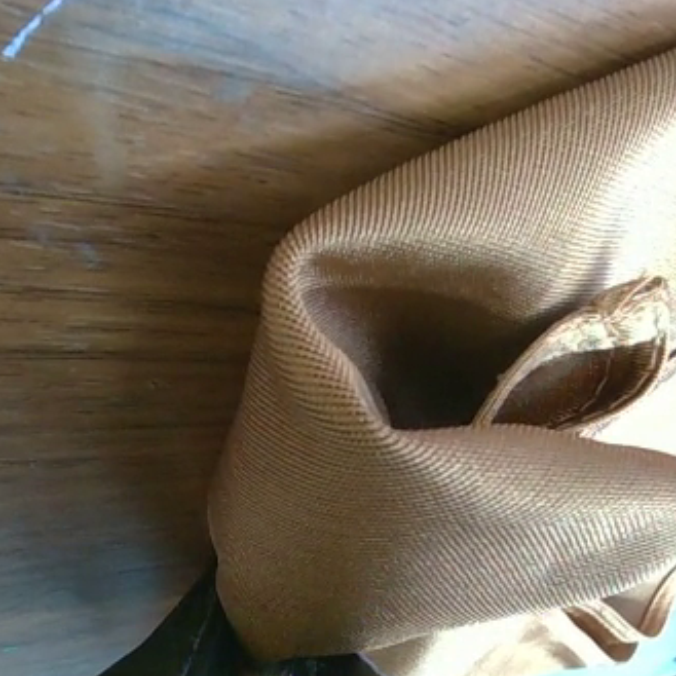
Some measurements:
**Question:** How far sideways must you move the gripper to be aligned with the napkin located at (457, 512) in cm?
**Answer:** Right by 2.5 cm.

